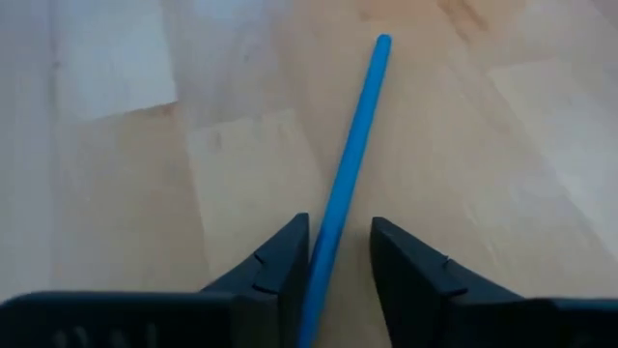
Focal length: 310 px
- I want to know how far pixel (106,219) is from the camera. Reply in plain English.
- The camera is 8.5 cm from pixel (106,219).
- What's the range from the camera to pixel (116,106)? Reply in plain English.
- Estimated at 9.8 cm.
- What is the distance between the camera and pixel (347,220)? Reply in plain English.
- Pixel (347,220) sits about 9.2 cm away.
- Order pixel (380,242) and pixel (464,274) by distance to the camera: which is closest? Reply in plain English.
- Pixel (464,274).
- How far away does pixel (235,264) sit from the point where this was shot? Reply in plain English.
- About 8.5 cm from the camera.
